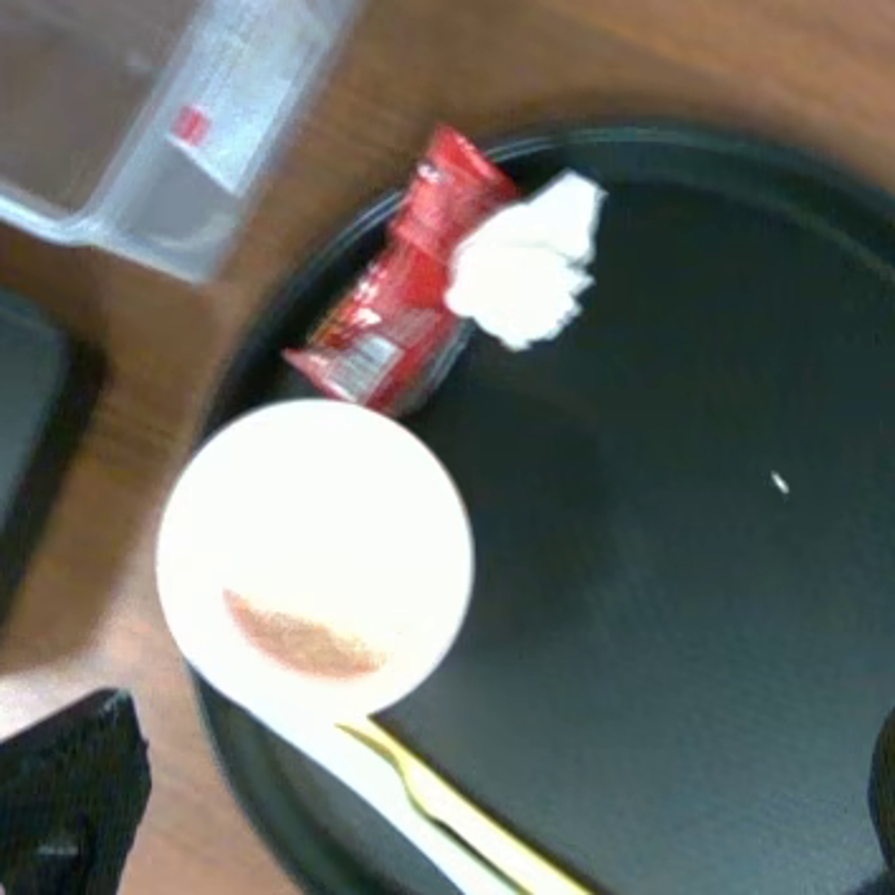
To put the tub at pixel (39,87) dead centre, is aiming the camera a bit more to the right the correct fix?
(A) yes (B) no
(B)

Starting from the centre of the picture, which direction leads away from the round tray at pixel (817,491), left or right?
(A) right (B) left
(B)

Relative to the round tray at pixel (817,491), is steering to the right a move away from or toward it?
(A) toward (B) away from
(A)

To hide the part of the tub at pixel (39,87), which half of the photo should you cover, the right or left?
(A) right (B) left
(B)

